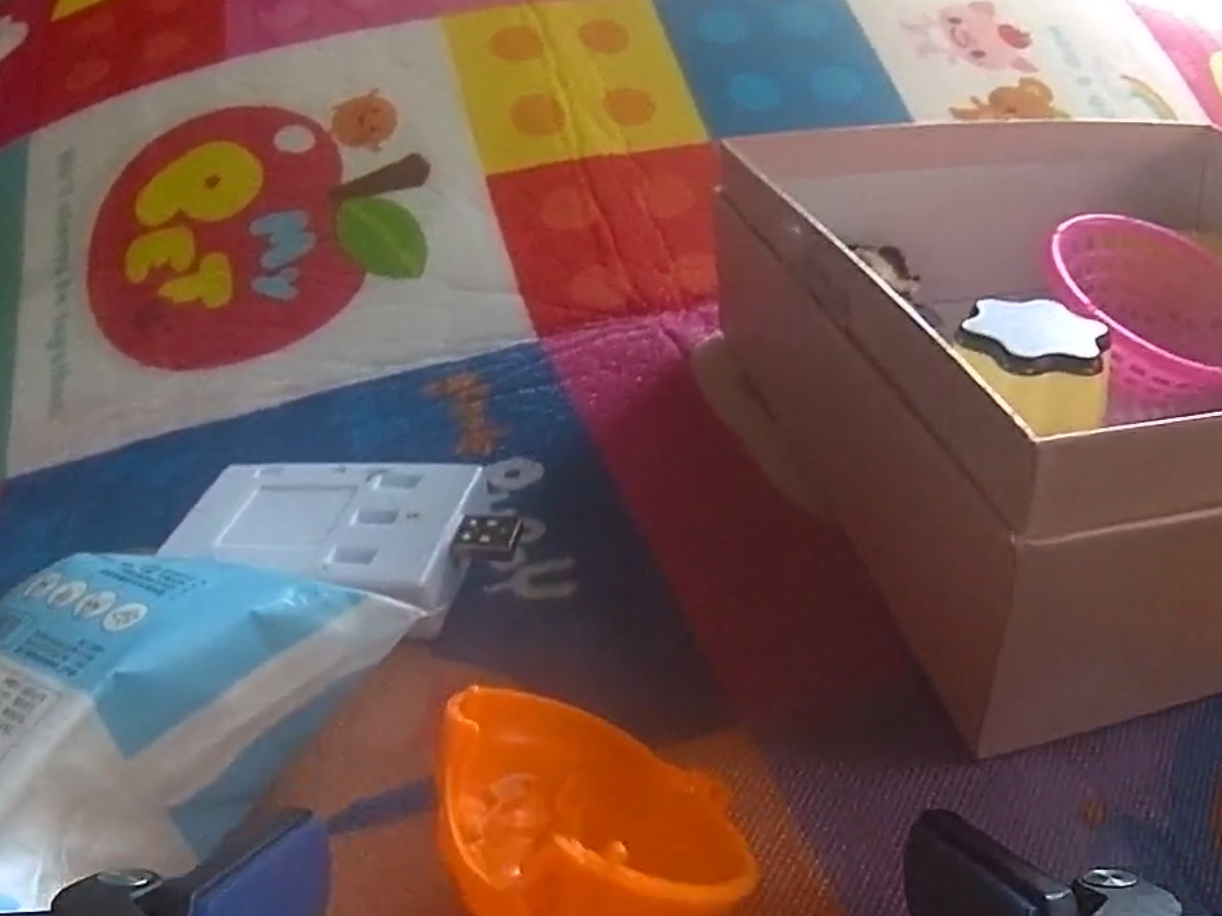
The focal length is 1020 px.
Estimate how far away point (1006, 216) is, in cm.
30.8
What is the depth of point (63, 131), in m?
0.382
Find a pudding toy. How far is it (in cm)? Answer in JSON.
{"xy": [1035, 343], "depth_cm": 22.1}
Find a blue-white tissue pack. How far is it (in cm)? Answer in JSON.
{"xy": [94, 712], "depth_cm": 15.1}
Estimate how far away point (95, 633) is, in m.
0.165
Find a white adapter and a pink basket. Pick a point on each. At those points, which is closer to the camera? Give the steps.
White adapter: pixel (350, 527), depth ≈ 23.5 cm
Pink basket: pixel (1154, 303), depth ≈ 27.2 cm
Comparison: 23.5 < 27.2
Closer: white adapter
